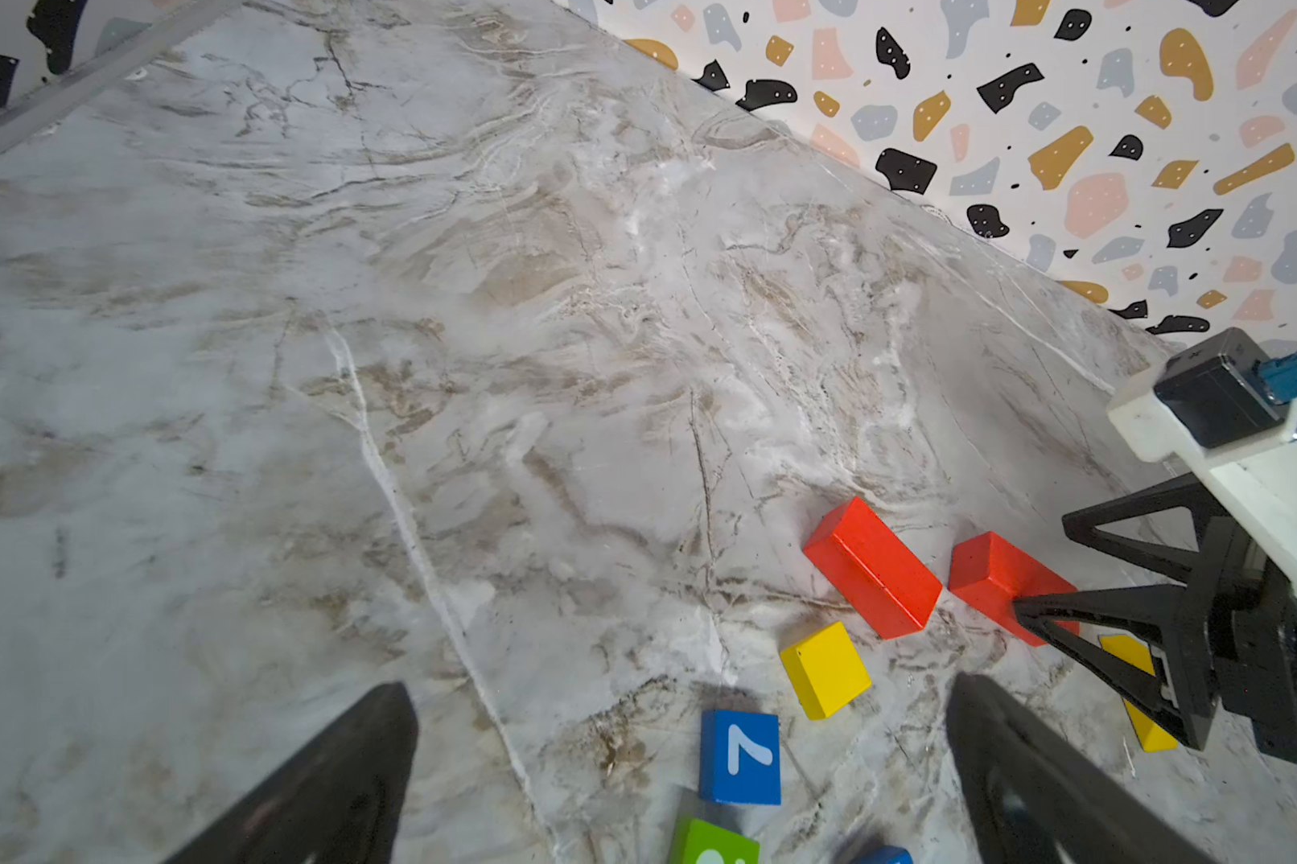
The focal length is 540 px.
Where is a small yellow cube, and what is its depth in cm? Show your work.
Pixel: (825, 668)
Endpoints: (795, 689), (858, 655)
Size in the image = √((858 − 795)² + (689 − 655)²) = 72 px
Real size ≈ 3.4 cm
Distance = focal length × real size ÷ size in the image = 540 × 3.4 ÷ 72 = 25.5 cm
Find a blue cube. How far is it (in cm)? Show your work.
Pixel: (739, 748)
Endpoints: (701, 757), (779, 757)
Size in the image = 779 − 701 = 78 px
Real size ≈ 3.2 cm
Distance = focal length × real size ÷ size in the image = 540 × 3.2 ÷ 78 = 22.2 cm
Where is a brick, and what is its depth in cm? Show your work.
Pixel: (862, 557)
Endpoints: (847, 598), (903, 544)
Size in the image = √((903 − 847)² + (598 − 544)²) = 78 px
Real size ≈ 3.8 cm
Distance = focal length × real size ÷ size in the image = 540 × 3.8 ÷ 78 = 26.3 cm
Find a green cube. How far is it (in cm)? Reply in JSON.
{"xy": [706, 835], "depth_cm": 20.2}
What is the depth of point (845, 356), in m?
0.373
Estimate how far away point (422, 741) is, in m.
0.197
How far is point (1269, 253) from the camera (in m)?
0.513
